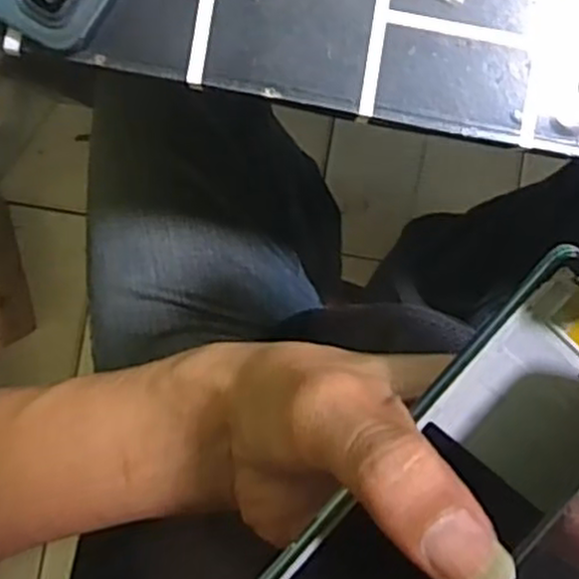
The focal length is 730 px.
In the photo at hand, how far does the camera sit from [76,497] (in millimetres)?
277

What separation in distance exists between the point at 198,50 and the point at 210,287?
0.26m

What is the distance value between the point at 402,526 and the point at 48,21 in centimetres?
22.2

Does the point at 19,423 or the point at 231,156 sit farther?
the point at 231,156

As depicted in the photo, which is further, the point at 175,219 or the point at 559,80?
the point at 175,219

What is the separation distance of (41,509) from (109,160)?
32.9 cm

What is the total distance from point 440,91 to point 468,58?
19mm

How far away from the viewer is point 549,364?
19.4 cm

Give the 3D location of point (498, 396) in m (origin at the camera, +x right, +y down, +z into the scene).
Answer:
(0.056, 0.028, 0.195)

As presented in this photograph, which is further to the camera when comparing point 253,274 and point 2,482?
point 253,274

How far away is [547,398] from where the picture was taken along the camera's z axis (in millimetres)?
198

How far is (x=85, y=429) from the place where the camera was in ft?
0.91

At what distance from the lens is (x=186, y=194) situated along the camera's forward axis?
0.54m

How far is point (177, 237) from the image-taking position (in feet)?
1.77

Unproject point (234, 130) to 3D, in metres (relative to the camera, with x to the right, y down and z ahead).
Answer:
(-0.042, -0.126, 0.574)

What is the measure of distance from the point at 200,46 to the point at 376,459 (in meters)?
0.19

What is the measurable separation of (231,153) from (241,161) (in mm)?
17

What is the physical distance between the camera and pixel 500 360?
19.1 cm

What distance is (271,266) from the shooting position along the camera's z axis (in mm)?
561

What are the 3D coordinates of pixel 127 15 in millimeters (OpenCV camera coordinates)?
(-64, -109, 289)

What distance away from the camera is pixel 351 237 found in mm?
1104
